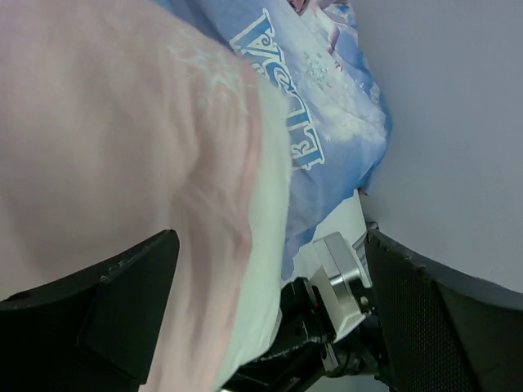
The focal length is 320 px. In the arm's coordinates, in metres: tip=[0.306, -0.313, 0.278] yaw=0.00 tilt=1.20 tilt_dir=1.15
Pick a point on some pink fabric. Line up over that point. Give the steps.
Pink fabric: at (131, 122)
Going straight down, the gripper lands at: (116, 240)
Offset right in the image ≈ -0.028 m (as if seen from straight overhead; perspective puts the point's pixel right of the landing spot)
Offset up in the image ≈ 0.074 m
Image right, in the arm's axes = (cos(yaw), sin(yaw)) = (cos(0.00), sin(0.00)) = (1.000, 0.000)
Image up, in the arm's axes = (-sin(yaw), cos(yaw)) = (0.000, 1.000)
Move = offset right · image right + offset up · image up = -0.028 · (1.000, 0.000) + 0.074 · (0.000, 1.000) = (-0.028, 0.074) m
Target = tip + move = (0.306, -0.313) + (-0.028, 0.074) = (0.278, -0.239) m
Distance to move = √((-0.028)² + 0.074²) = 0.079 m
Already lined up (within 0.02 m)? 0.079 ≥ 0.02, so no
